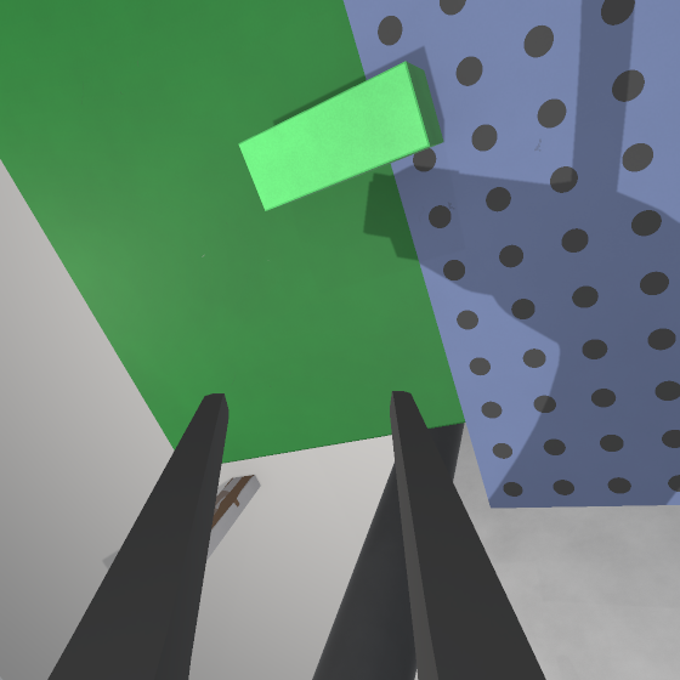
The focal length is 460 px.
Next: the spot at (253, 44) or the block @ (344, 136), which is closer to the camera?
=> The block @ (344, 136).
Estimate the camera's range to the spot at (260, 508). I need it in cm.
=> 170.6 cm.
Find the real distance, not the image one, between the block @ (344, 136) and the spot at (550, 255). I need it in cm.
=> 10.2 cm.
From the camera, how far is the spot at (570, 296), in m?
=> 0.205 m.
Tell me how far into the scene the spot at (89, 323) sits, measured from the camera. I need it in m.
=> 1.617 m.
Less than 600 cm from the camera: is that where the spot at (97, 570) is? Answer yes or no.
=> Yes.
